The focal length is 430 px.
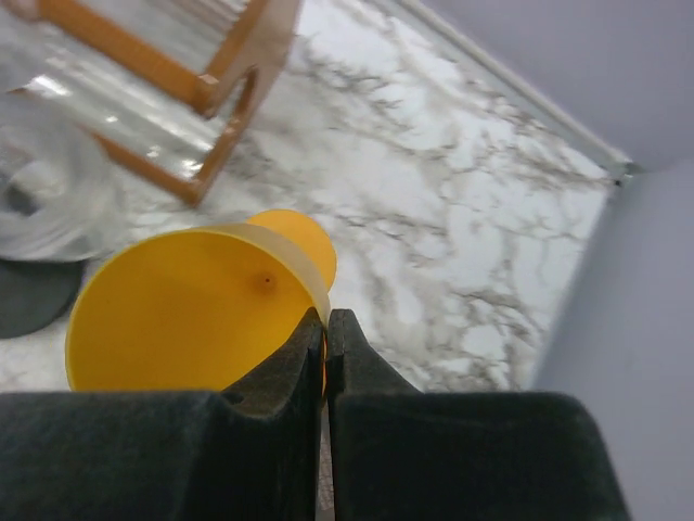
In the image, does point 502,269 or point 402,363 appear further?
point 502,269

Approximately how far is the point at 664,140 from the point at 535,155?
0.15 metres

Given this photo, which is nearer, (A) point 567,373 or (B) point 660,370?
(B) point 660,370

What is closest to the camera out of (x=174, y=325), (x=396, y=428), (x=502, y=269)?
(x=396, y=428)

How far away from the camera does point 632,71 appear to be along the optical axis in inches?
17.58

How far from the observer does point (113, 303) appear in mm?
140

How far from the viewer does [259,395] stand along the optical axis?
7.5cm

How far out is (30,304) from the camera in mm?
357

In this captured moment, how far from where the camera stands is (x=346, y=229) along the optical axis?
0.45 meters

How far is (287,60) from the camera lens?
1.456ft

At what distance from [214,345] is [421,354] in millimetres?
326

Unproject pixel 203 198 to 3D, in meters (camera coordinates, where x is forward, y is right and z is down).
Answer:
(0.412, -0.141, -0.062)

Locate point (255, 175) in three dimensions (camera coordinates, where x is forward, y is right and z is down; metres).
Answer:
(0.429, -0.094, -0.088)

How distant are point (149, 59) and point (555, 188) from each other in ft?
1.51

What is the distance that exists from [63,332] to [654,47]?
0.62 metres

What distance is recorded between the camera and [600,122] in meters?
0.53

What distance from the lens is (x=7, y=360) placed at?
1.203 feet

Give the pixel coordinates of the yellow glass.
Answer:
[184,315]
